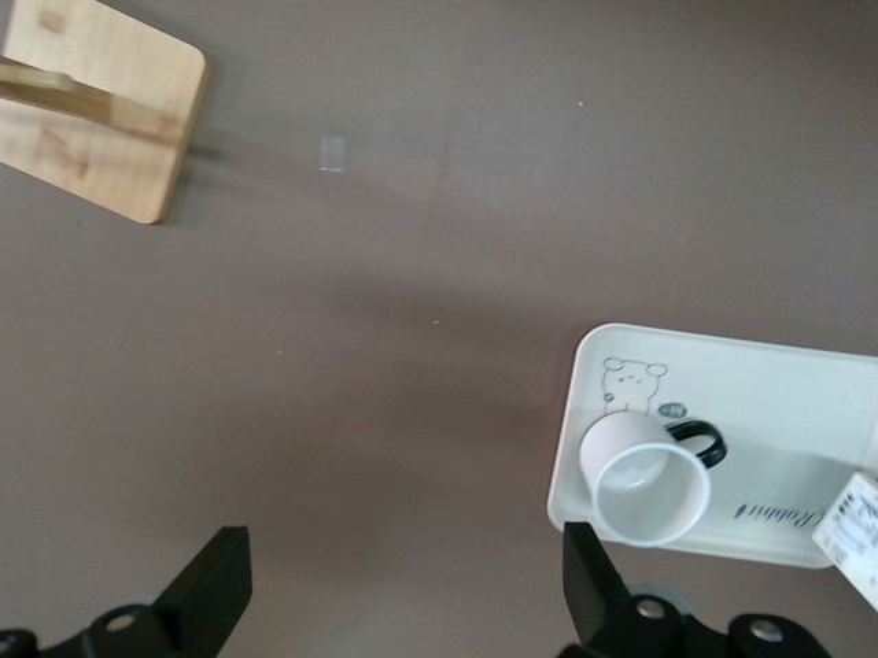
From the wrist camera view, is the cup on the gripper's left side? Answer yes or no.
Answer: no
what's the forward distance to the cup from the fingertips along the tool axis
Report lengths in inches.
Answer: 13.5 inches
